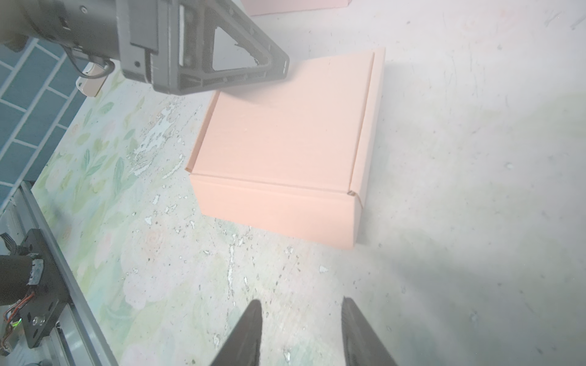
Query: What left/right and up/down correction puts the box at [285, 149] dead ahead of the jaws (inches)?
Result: Shift 0.3 inches to the left and 1.8 inches up.
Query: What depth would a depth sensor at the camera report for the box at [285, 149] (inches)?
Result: That's 5.9 inches.
